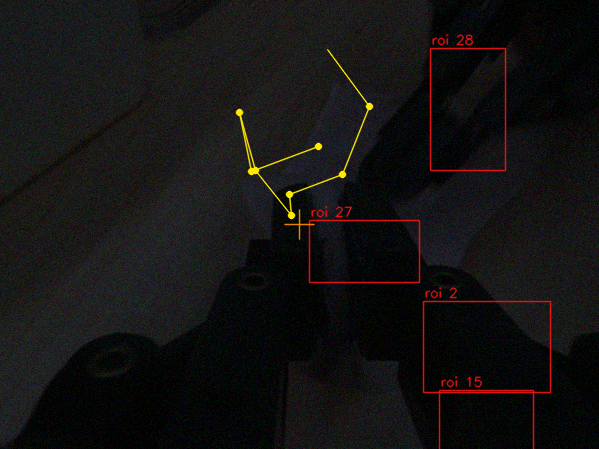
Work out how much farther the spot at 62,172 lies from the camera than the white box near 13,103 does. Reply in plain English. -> 3.1cm, approximately.
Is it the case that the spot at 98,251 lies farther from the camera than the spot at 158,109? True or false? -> False.
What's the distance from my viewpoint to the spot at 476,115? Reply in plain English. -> Around 12.7cm.
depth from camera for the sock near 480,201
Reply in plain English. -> I'd estimate 18.4cm.
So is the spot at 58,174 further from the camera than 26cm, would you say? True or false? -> False.
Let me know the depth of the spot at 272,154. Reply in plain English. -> I'd say 19.1cm.
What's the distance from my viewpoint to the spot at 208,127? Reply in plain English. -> Depth: 19.6cm.
